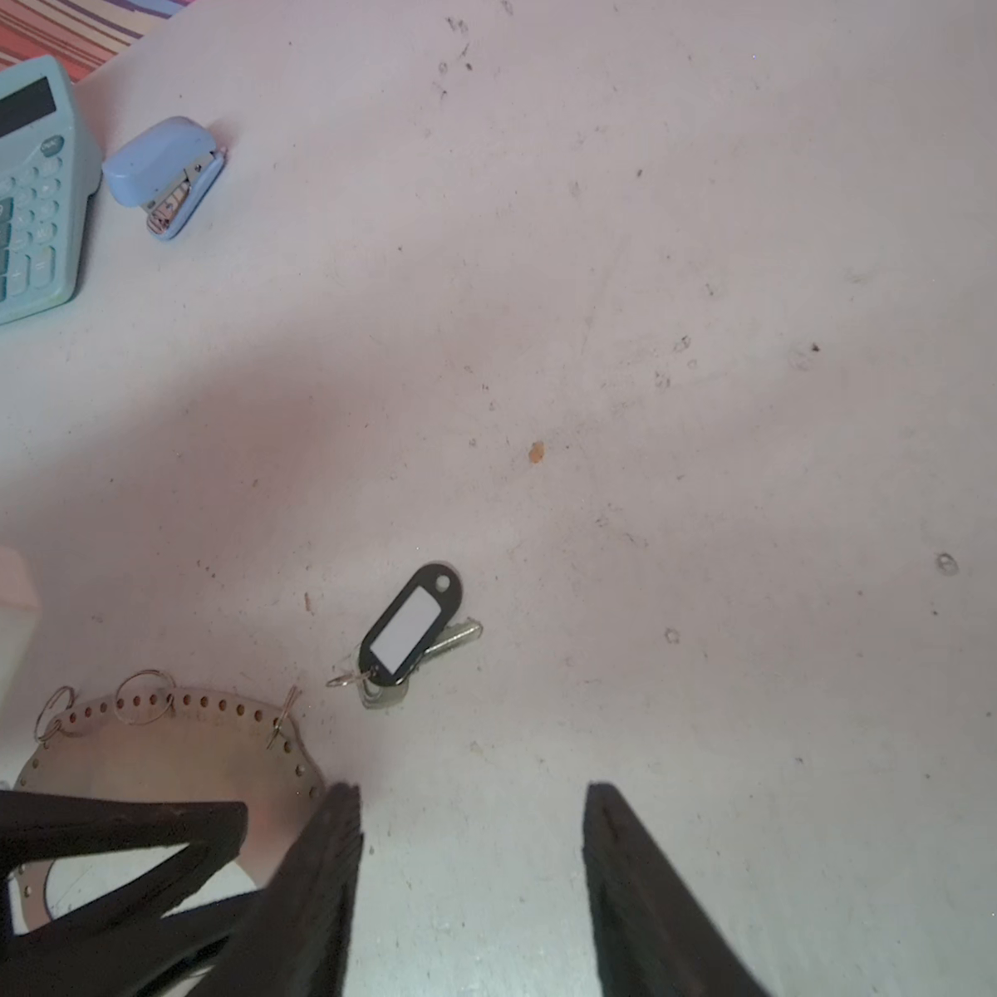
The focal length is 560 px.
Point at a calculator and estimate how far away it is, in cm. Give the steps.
Pixel: (12, 198)
Opposite edges: (21, 63), (21, 318)
Size in the image = 318 - 63 = 255 px
Real size ≈ 15.4 cm
Depth = focal length * real size / size in the image = 560 * 15.4 / 255 = 33.8 cm
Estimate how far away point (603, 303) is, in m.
0.224
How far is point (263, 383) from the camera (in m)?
0.277
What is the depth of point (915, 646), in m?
0.160
